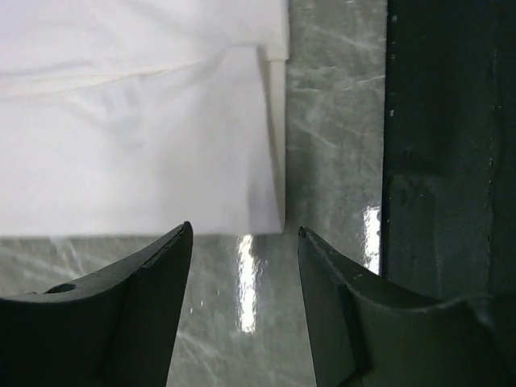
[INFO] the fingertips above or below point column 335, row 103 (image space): below
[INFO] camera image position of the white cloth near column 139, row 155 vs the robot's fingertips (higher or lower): higher
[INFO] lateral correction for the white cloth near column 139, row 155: left
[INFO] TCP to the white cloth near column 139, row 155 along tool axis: 100 mm
